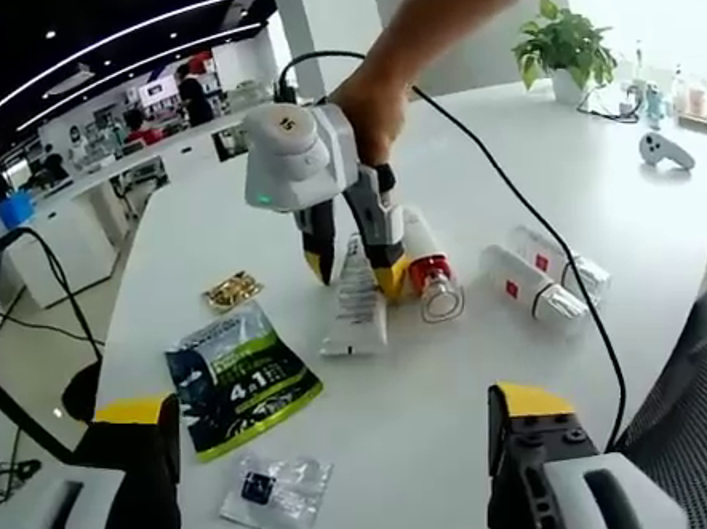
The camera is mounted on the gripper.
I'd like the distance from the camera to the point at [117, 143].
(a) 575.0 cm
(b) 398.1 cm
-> b
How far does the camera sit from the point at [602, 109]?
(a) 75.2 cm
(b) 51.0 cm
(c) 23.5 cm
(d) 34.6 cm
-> a
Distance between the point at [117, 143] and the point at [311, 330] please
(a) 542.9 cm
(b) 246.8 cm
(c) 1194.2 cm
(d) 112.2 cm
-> a
